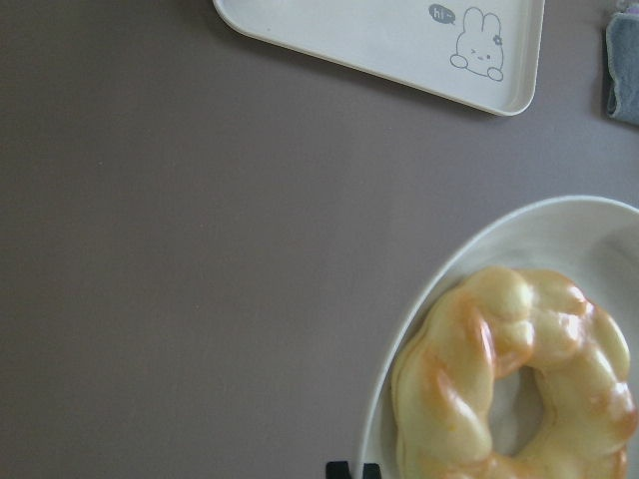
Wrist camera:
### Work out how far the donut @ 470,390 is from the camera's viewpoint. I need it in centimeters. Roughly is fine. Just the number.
17

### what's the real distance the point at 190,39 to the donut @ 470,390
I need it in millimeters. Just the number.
316

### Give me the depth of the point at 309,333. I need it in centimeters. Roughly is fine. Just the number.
37

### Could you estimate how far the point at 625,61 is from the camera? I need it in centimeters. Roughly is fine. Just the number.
49

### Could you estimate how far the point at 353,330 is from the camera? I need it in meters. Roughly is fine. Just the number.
0.39

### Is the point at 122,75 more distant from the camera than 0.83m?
no

